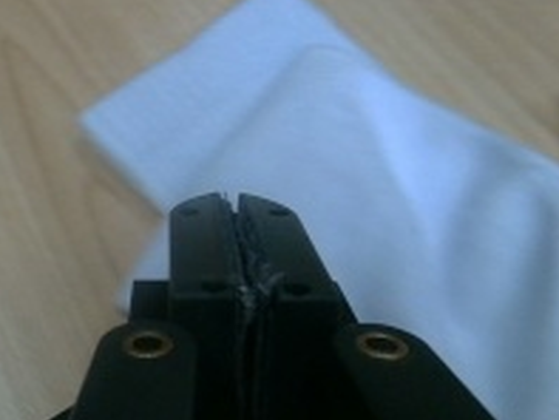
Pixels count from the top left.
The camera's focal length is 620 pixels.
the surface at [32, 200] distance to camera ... 5.3 in
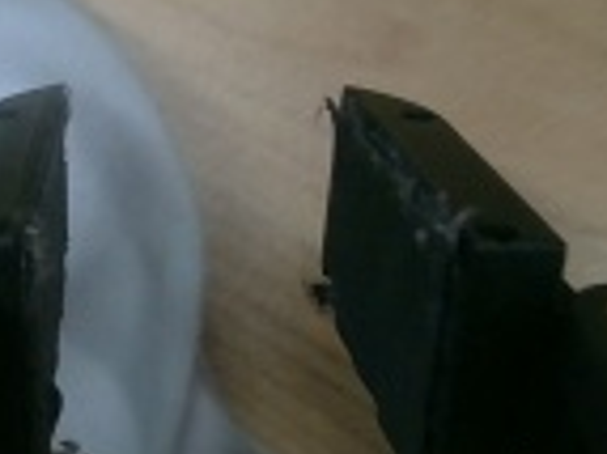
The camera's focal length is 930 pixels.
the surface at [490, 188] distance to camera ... 3.2 in
